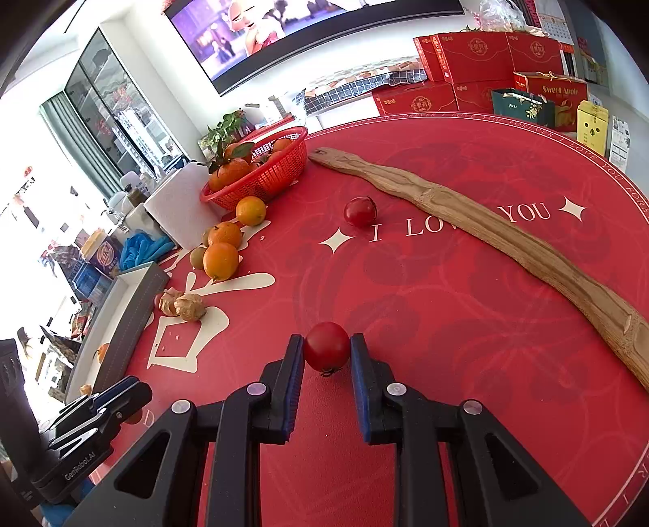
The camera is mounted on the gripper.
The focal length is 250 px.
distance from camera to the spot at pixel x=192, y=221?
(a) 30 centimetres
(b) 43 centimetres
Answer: a
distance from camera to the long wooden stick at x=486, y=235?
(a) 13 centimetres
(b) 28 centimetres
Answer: a
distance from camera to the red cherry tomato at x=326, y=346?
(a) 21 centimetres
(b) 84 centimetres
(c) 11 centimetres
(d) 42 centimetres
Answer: c
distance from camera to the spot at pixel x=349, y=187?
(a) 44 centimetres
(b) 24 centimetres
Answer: b
